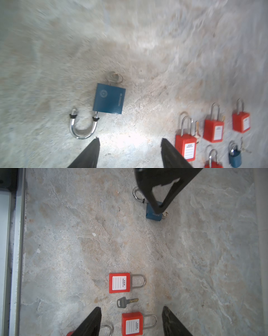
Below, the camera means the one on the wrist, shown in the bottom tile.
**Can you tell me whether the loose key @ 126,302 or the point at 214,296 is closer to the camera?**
Going with the loose key @ 126,302.

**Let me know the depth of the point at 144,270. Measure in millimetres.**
Looks like 239 millimetres.

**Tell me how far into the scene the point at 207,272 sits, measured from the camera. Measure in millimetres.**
287 millimetres or so.

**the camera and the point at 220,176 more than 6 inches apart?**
yep

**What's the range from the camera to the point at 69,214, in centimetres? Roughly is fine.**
It's roughly 20 centimetres from the lens.

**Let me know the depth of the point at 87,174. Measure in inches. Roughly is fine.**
It's about 9 inches away.

